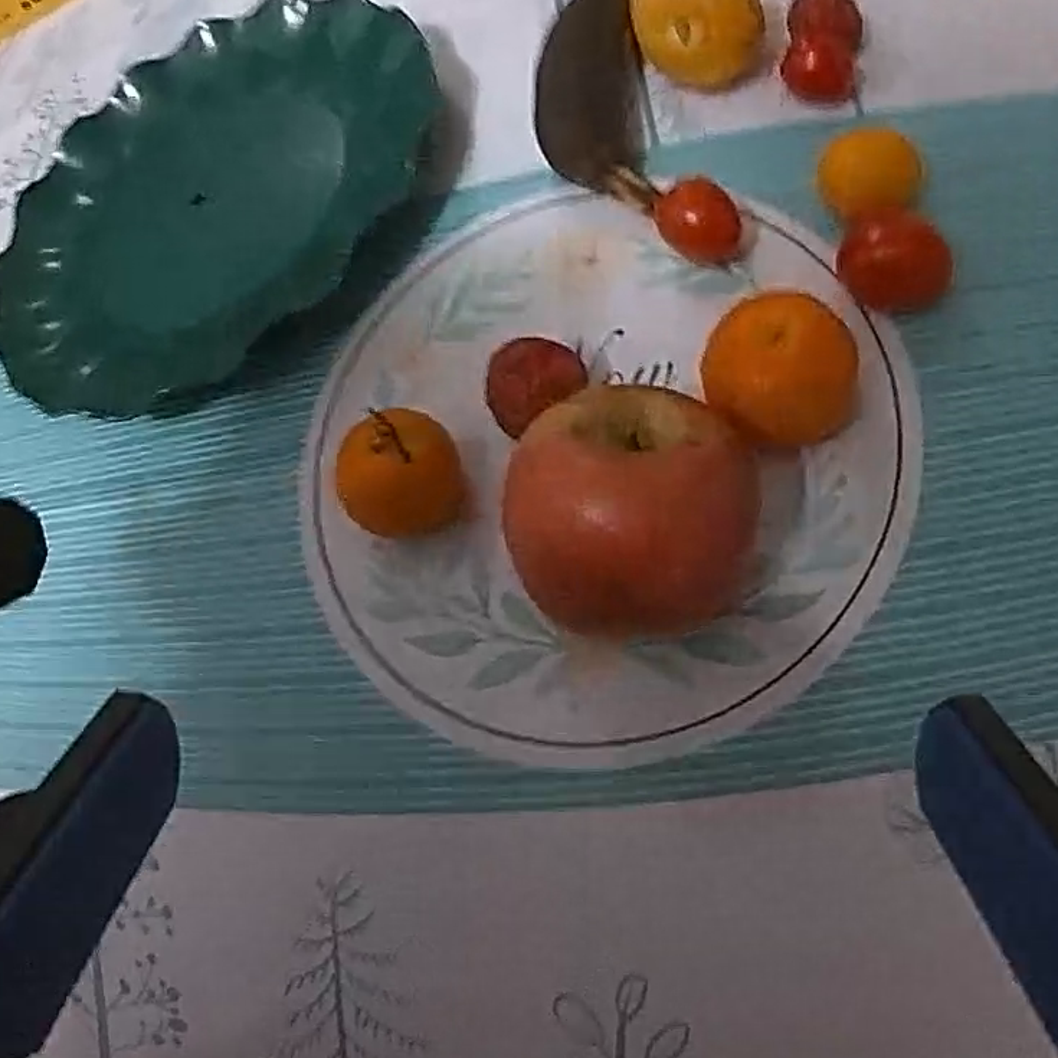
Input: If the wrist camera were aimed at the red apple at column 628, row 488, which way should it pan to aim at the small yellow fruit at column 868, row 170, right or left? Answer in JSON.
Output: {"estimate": "right"}
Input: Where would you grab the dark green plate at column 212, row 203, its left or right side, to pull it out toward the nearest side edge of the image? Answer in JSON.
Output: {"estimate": "left"}
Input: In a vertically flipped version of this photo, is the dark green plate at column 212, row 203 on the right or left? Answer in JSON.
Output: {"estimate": "left"}
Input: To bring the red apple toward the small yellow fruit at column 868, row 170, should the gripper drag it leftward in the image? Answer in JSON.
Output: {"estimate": "no"}
